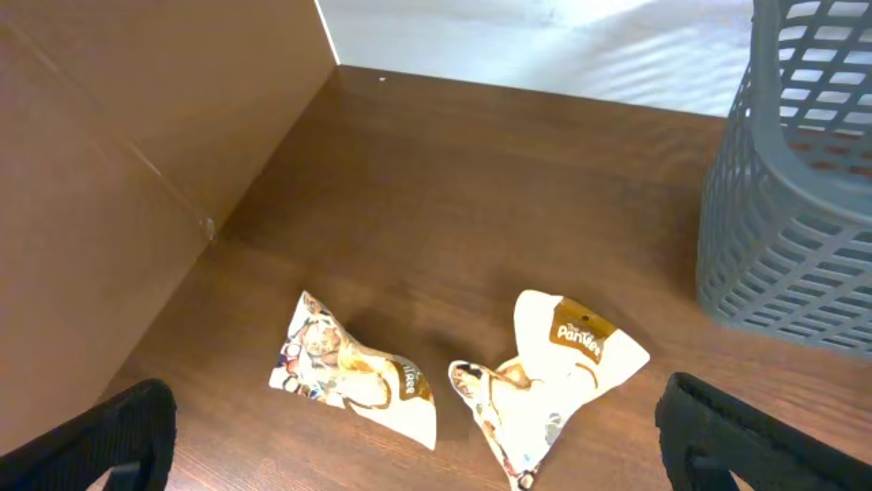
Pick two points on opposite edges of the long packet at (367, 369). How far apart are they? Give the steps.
Physical size: about 18.1 cm
Edges: (286, 338), (432, 395)
Apparent size = sqrt((432 - 286)^2 + (395 - 338)^2) = 157 px
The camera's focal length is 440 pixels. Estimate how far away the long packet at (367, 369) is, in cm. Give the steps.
Distance from the camera = focal length * physical size / apparent size = 440 * 18.1 / 157 = 50.7 cm
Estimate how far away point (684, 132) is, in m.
0.66
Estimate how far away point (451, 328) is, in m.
0.55
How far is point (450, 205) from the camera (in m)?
0.65
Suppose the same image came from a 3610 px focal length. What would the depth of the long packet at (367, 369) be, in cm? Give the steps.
Distance from the camera = focal length * physical size / apparent size = 3610 * 18.1 / 157 = 416.2 cm
